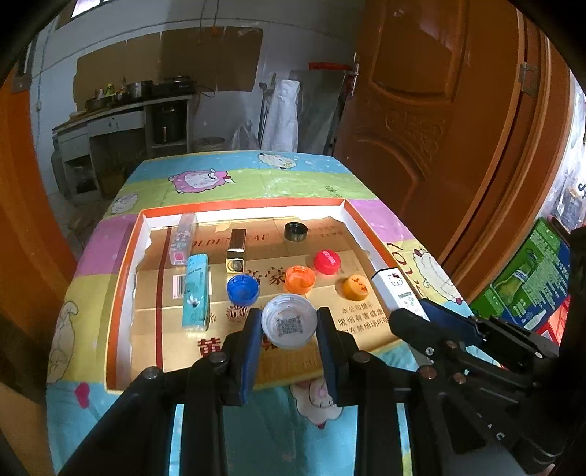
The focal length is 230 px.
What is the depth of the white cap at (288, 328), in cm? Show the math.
Physical size: about 3.1 cm
Endpoints: (288, 293), (288, 349)
Size in the image = 349 - 293 = 56 px
Distance = focal length * physical size / size in the image = 230 * 3.1 / 56 = 12.7 cm
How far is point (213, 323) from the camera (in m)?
0.19
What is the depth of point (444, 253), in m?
0.56
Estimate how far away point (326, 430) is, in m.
0.14
